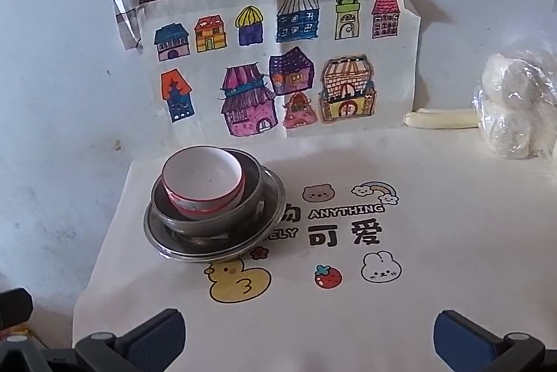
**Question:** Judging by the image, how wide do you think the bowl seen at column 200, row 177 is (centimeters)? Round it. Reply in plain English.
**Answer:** I'd put it at 9cm.

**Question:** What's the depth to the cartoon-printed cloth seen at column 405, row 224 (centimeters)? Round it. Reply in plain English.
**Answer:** Roughly 42cm from the viewpoint.

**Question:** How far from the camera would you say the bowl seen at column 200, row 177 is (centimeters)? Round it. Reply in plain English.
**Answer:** Maybe 40cm.

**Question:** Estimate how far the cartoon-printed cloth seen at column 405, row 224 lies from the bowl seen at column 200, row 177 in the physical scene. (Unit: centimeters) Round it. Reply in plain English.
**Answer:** Around 23cm.

